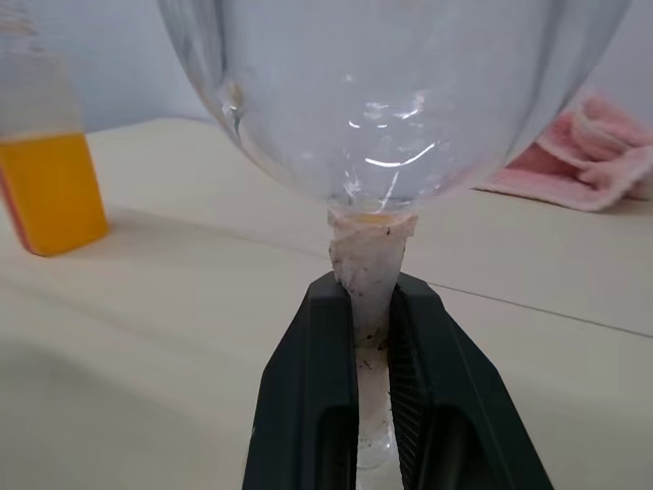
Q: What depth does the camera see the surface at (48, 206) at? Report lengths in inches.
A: Around 11.4 in.
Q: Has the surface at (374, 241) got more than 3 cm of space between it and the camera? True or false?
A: True.
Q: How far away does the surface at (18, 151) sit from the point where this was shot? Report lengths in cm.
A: I'd say 26.7 cm.
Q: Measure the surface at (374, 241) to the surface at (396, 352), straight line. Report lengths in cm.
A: Best guess: 2.2 cm.
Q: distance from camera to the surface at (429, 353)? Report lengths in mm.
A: Somewhere near 66 mm.
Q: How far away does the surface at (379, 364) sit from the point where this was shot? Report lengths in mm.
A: 86 mm from the camera.
